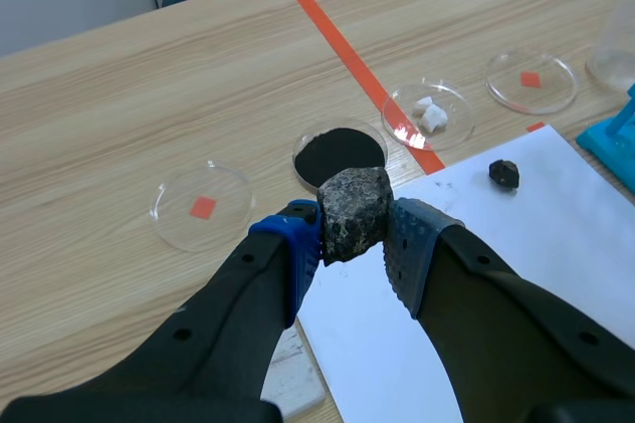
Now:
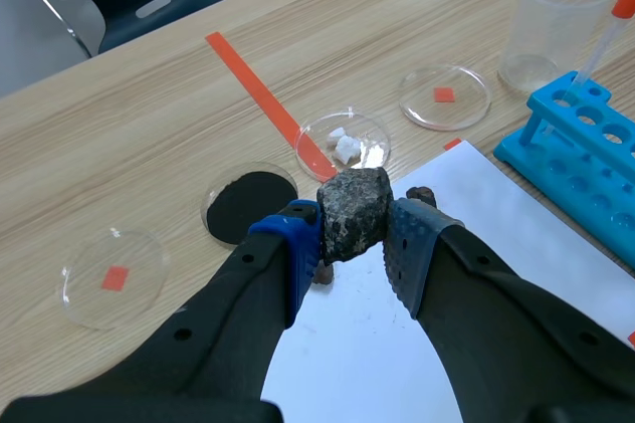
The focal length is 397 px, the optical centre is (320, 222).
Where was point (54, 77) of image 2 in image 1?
[146, 16]
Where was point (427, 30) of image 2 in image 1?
[517, 15]
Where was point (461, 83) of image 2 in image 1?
[548, 71]
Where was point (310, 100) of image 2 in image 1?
[398, 68]
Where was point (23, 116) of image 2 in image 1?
[116, 48]
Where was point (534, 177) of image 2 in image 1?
[617, 167]
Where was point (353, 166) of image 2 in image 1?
[437, 134]
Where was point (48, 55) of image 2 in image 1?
[118, 0]
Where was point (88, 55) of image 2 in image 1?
[158, 4]
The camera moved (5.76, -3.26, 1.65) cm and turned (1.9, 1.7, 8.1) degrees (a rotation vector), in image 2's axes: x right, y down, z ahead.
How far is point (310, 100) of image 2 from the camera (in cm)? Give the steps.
Same point in image 1: (398, 68)
Lens distortion: small
With the camera's turn undone = (398, 68) rotated by (-1.9, -1.7, -8.1) degrees = (364, 75)
Parallax in x = 364 - 310 = 54 px
Pixels from centre = 364 - 320 = 44 px
Depth = (focal length * move right - pixels from centre * move ahead) / parallax = (397 * 5.76 - 44 * 1.65) / 54 = (2286.72 - 72.6) / 54 = 2214.12 / 54 = 41.0 cm
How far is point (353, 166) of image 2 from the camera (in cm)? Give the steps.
Same point in image 1: (437, 134)
Lens distortion: small
With the camera's turn undone = (437, 134) rotated by (-1.9, -1.7, -8.1) degrees = (411, 134)
Parallax in x = 411 - 353 = 58 px
Pixels from centre = 411 - 320 = 91 px
Depth = (focal length * move right - pixels from centre * move ahead) / parallax = (397 * 5.76 - 91 * 1.65) / 58 = (2286.72 - 150.15) / 58 = 2136.57 / 58 = 36.8 cm
